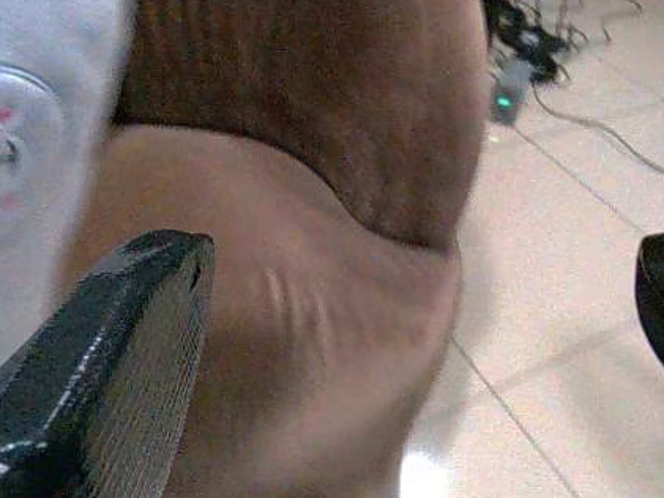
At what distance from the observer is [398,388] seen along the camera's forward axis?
580mm

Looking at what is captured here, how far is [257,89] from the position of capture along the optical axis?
0.777 meters

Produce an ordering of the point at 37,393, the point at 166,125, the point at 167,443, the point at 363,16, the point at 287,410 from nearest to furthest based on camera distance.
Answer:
the point at 37,393
the point at 167,443
the point at 287,410
the point at 363,16
the point at 166,125

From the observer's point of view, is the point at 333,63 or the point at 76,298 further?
the point at 333,63

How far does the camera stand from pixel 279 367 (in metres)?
0.549

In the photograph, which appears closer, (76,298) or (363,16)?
(76,298)

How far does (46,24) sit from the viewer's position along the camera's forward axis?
25.9 cm

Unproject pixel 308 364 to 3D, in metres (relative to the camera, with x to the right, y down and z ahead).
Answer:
(-0.020, 0.098, 0.557)

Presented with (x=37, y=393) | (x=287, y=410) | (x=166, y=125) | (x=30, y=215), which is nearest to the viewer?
(x=37, y=393)

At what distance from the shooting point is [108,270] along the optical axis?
83 mm

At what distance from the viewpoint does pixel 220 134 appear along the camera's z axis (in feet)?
2.680

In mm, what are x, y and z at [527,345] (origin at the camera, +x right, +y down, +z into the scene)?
(313, 155, 1025)

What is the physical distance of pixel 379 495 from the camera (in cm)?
83.9

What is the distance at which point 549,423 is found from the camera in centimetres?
92.3

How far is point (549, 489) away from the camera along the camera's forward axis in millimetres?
854

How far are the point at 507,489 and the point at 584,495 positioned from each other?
0.103 meters

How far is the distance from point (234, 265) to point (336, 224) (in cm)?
13.3

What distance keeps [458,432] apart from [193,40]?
2.062 ft

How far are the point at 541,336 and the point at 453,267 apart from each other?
1.395 ft

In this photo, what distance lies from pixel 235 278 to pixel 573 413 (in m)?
0.592

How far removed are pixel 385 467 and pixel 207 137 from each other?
442mm

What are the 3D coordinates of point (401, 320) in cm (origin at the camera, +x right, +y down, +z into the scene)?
(6.6, 6.7, 61.1)

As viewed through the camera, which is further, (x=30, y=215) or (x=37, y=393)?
(x=30, y=215)
